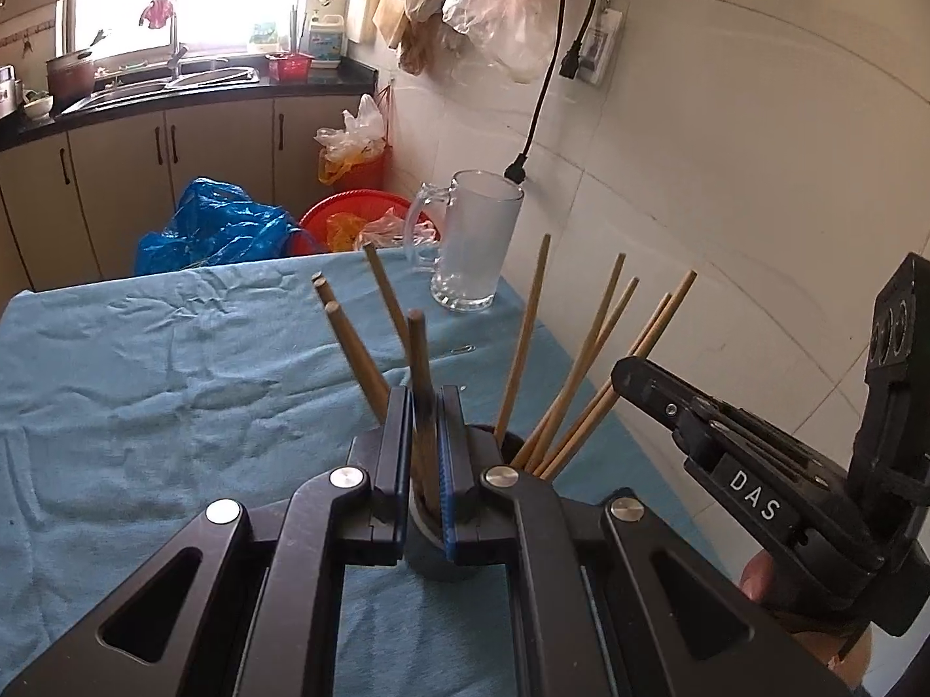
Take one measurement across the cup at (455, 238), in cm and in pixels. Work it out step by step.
Physical span ≈ 16.1 cm
Endpoints: (437, 301), (476, 170)
Apparent span = sqrt((476 - 437)^2 + (301 - 170)^2) = 137 px
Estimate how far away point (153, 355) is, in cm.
33.5
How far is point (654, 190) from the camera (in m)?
0.432
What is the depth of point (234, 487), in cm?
25.8
